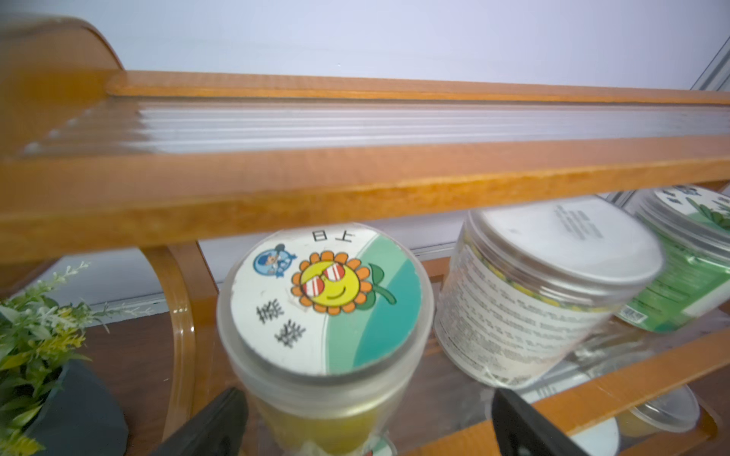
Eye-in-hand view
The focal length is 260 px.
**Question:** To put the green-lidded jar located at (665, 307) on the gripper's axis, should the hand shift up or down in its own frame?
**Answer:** down

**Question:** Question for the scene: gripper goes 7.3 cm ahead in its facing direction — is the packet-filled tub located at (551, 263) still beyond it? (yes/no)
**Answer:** no

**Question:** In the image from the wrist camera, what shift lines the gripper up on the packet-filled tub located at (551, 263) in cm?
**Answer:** 7.9 to the right, 3.3 up

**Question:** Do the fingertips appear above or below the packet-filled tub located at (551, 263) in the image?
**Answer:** below

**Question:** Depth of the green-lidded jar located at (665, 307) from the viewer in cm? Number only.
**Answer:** 19.0

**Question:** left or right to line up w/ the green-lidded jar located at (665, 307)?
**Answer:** right

